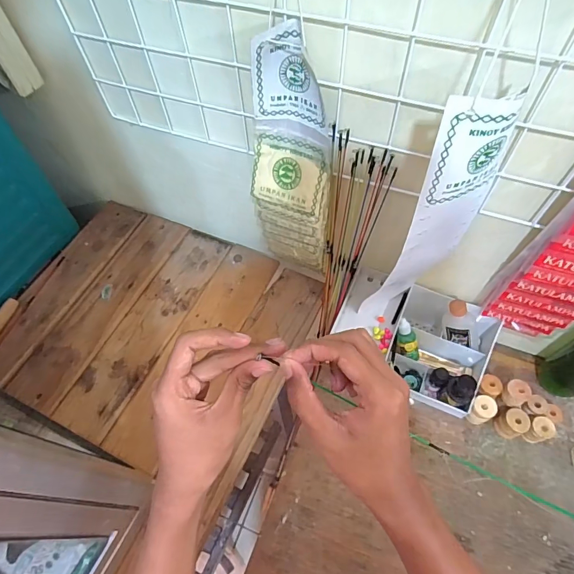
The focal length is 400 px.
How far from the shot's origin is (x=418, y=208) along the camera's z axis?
36.7cm

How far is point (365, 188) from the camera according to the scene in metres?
0.498

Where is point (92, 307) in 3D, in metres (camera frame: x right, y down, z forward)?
(-0.316, 0.033, 0.654)

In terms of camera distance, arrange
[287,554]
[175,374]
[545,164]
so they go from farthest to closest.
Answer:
[287,554], [545,164], [175,374]

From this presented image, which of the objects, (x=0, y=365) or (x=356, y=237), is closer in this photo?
(x=356, y=237)

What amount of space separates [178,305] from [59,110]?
0.354 meters

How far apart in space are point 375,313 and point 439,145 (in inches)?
13.72

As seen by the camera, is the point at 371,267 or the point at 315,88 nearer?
the point at 315,88

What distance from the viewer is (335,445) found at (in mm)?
272

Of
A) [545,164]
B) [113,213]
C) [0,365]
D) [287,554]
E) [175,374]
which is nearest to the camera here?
[175,374]

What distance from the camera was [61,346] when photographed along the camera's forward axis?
0.626 meters

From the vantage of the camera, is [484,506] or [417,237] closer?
[417,237]

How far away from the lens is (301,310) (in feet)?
2.102

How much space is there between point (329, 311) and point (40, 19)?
0.542m

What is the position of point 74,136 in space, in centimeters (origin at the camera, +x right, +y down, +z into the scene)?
(-35.1, -25.0, 66.6)

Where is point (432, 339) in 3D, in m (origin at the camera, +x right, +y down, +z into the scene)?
(0.247, 0.090, 0.679)

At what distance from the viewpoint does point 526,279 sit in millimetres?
496

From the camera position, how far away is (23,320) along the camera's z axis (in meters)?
0.650

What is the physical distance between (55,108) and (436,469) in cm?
79.2

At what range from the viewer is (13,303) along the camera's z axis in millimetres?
655

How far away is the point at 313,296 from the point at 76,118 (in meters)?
0.468

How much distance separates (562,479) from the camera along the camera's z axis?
0.575 metres

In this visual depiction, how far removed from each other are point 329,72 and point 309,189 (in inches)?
5.05
